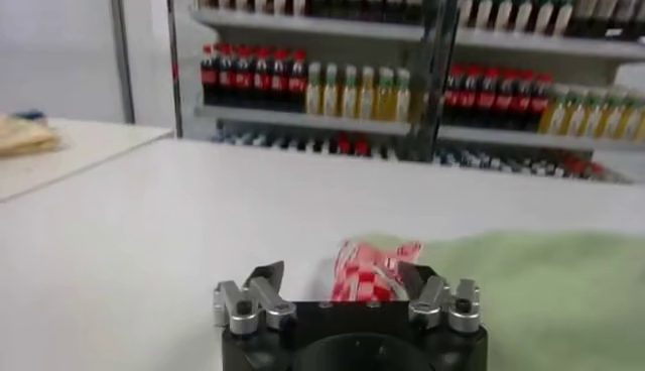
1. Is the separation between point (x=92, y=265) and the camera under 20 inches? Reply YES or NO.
YES
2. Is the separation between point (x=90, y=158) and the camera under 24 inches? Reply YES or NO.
YES
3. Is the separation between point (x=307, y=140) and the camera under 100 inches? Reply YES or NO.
YES
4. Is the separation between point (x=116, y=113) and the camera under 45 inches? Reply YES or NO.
NO
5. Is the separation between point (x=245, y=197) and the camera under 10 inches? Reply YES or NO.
NO
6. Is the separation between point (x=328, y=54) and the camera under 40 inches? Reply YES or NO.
NO
